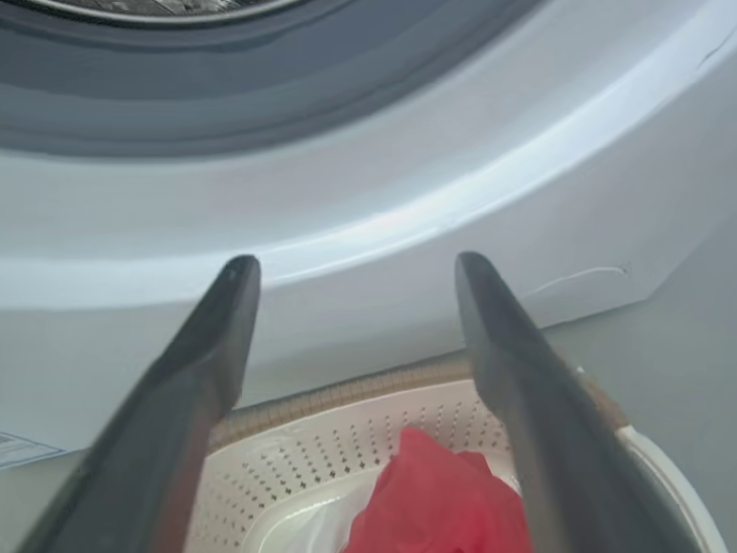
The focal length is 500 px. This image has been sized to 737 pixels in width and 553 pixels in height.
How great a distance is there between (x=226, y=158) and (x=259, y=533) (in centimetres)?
32.8

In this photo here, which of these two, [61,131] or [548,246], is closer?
[61,131]

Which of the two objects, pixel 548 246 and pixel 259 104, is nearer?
pixel 259 104

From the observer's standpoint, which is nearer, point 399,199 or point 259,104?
point 259,104

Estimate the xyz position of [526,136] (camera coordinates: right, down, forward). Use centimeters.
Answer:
(7.9, -7.0, 24.5)

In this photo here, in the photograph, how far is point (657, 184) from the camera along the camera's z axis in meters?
0.274

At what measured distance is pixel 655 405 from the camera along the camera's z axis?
463 millimetres

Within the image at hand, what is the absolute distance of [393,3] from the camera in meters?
0.208

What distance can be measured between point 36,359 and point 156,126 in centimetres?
17.4

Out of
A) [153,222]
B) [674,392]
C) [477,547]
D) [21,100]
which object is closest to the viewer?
[21,100]

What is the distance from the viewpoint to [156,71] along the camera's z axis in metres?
0.210

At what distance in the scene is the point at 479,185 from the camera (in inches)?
10.35

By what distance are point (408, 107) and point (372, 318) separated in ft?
0.528

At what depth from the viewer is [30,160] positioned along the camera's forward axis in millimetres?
194

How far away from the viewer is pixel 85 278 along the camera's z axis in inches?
9.75

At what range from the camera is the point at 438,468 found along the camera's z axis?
0.345m

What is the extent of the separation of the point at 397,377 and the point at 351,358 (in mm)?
68

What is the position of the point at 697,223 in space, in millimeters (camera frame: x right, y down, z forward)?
(221, -36, 330)

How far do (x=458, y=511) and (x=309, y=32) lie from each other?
293 mm

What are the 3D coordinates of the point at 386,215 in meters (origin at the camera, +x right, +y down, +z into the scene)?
(0.010, -0.033, 0.272)

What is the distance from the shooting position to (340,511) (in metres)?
0.424

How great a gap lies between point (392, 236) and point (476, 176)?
55mm

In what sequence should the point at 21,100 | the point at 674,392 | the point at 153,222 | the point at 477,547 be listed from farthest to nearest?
the point at 674,392 → the point at 477,547 → the point at 153,222 → the point at 21,100
